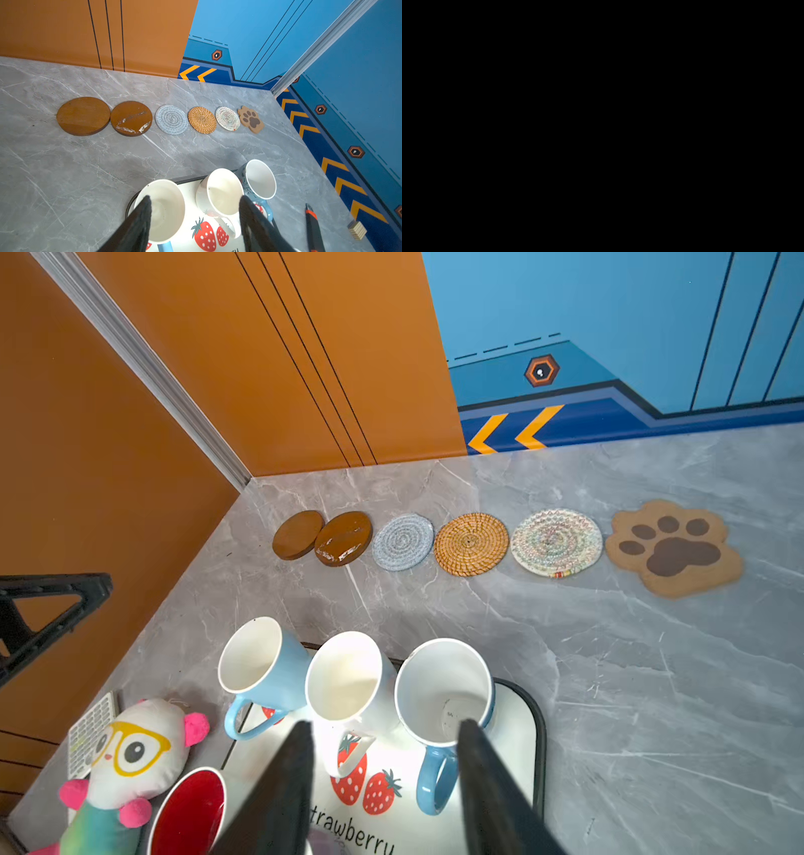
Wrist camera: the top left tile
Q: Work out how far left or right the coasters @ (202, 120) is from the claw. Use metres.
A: 0.028 metres to the right
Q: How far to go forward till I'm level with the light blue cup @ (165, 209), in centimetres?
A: 13.1 centimetres
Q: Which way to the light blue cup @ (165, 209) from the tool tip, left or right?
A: left
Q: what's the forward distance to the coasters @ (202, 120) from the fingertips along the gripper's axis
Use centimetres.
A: 38.4 centimetres
